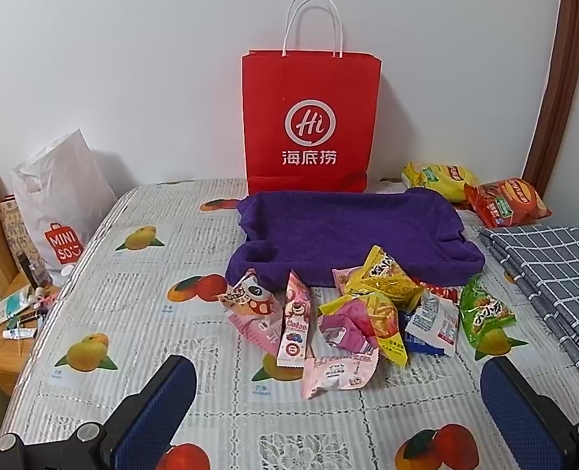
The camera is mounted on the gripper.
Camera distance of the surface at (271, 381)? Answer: Approximately 31.6 cm.
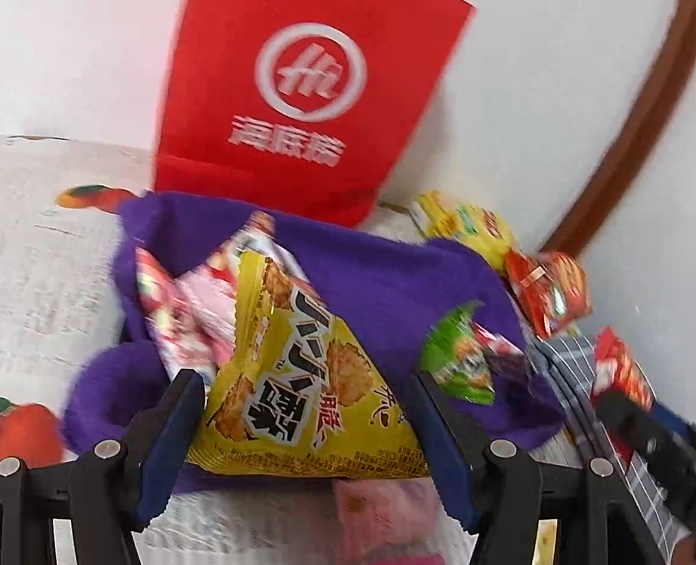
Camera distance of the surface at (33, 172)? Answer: Approximately 25.3 cm.
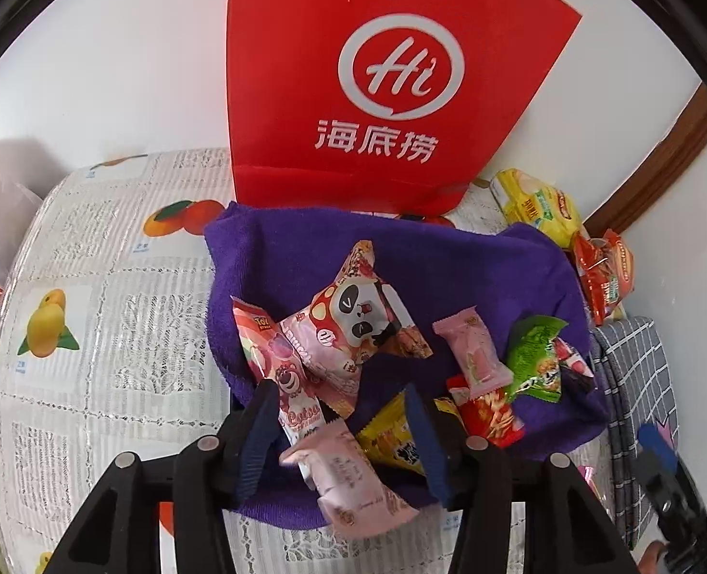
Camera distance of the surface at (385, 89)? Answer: Approximately 16.5 cm.
